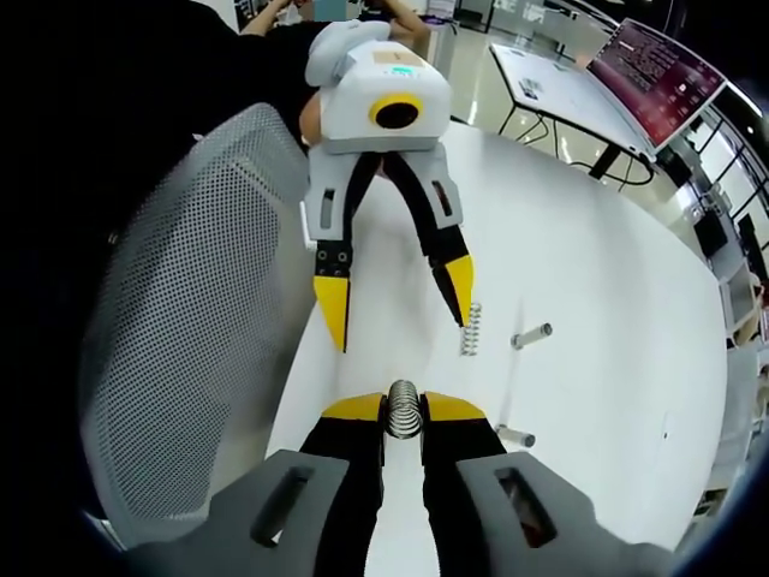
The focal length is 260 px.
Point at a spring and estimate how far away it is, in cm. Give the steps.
Pixel: (469, 333)
Opposite edges: (468, 355), (472, 302)
Span in pixels = sqrt((472 - 468)^2 + (355 - 302)^2) = 53 px
True span: about 5.3 cm
Distance = focal length * true span / span in pixels = 260 * 5.3 / 53 = 26.0 cm
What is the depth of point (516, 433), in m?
0.172
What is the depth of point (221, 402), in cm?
17.9
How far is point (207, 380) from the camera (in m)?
0.168
